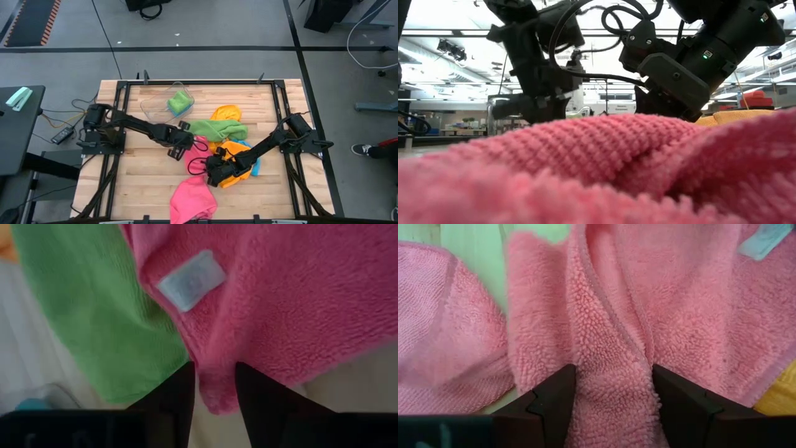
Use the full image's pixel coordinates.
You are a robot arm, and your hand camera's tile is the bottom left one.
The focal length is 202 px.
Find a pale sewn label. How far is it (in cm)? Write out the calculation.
Position in the image: (191, 279)
Endpoints: (168, 299), (217, 262)
Span in the image = sqrt((217 - 168)**2 + (299 - 262)**2) = 61 px
True span ~ 3.2 cm
Depth = focal length * true span / span in the image = 202 * 3.2 / 61 = 10.6 cm
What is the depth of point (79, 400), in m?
0.18
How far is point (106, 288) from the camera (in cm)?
12.0
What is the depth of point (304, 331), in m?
0.10
